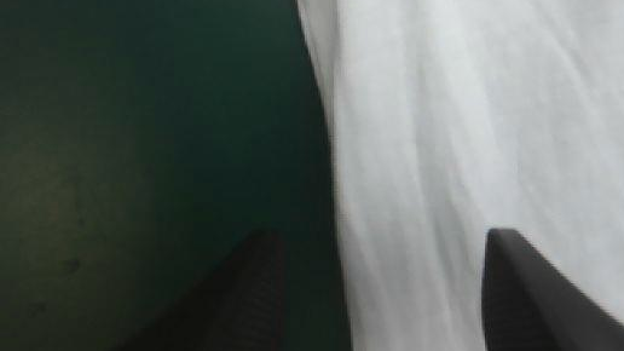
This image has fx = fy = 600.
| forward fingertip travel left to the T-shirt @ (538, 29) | 2 inches. |
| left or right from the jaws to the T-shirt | Right. |
